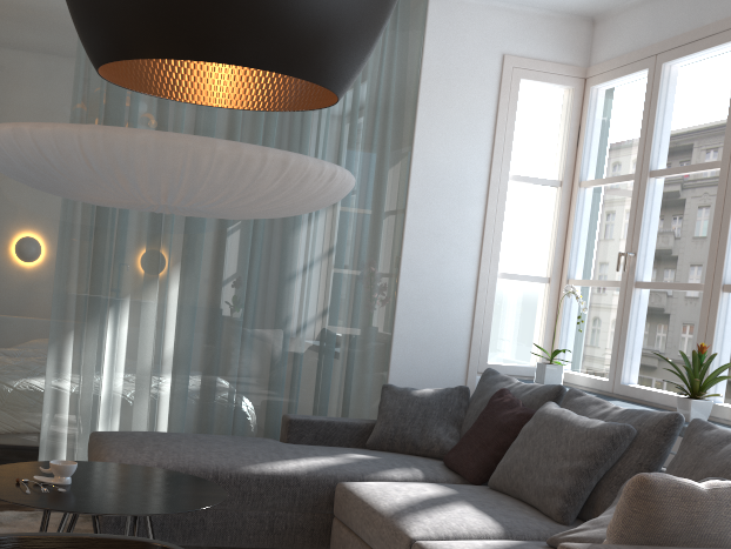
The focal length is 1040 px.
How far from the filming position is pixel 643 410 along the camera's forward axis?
3.97 meters

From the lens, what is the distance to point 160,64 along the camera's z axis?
1337mm

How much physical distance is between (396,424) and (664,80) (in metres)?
18.6

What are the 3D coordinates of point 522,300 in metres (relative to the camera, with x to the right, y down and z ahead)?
(4.97, 0.85, 33.43)

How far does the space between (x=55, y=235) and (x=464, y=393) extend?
2.16 metres

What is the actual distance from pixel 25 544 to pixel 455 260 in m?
3.98

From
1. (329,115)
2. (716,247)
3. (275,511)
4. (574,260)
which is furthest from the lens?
(574,260)

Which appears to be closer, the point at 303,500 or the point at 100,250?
the point at 303,500

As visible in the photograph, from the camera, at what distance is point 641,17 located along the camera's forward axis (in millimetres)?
5440

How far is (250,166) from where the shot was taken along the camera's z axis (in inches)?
138

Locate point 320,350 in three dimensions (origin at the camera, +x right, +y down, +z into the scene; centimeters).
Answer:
(-24, 40, 549)

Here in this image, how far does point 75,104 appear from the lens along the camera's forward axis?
5.12 meters

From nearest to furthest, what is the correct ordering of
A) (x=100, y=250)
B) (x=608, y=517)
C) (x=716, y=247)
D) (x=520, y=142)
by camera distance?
(x=608, y=517)
(x=716, y=247)
(x=100, y=250)
(x=520, y=142)

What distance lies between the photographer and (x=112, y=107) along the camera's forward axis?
17.0 feet

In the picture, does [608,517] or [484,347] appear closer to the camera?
[608,517]

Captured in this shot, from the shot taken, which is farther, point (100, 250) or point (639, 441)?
point (100, 250)

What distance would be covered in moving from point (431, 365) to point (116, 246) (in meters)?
1.79

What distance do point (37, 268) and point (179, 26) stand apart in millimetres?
4267

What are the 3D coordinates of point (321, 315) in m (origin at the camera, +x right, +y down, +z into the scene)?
(-0.23, 0.22, 5.49)

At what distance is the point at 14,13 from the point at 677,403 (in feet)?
11.5

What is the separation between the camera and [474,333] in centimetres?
573

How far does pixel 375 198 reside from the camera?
5.57 metres

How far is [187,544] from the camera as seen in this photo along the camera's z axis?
4160 mm
